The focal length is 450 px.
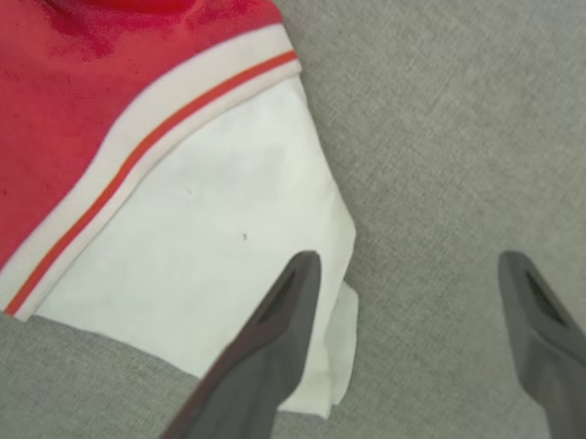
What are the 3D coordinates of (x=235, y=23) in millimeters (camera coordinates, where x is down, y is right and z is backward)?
(-72, -20, -175)

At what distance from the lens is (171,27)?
0.176m

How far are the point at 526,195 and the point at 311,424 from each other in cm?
14.5

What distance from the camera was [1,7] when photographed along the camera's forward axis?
178mm

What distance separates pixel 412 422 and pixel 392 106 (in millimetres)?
143

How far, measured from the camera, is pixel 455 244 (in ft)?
0.640

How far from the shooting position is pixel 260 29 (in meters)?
0.178

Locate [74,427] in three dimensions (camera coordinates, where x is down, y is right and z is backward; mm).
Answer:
(87, -89, -205)

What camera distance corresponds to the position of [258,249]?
18.3cm

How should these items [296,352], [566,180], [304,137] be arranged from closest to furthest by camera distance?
1. [296,352]
2. [304,137]
3. [566,180]

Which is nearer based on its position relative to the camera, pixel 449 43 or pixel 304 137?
pixel 304 137

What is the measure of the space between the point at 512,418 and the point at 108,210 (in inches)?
7.69

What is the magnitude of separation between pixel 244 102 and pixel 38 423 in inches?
6.21

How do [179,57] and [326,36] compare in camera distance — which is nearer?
[179,57]

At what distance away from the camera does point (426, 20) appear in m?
0.199

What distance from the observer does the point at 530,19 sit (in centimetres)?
19.9

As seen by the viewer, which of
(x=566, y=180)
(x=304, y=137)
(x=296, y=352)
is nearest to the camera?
(x=296, y=352)

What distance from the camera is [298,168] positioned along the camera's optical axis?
174mm

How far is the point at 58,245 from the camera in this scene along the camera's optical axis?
0.624ft

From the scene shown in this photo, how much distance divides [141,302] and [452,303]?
0.428 ft

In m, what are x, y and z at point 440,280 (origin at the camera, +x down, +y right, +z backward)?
(0.028, 0.066, -0.195)

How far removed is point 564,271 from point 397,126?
0.107 metres

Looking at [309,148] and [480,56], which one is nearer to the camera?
[309,148]
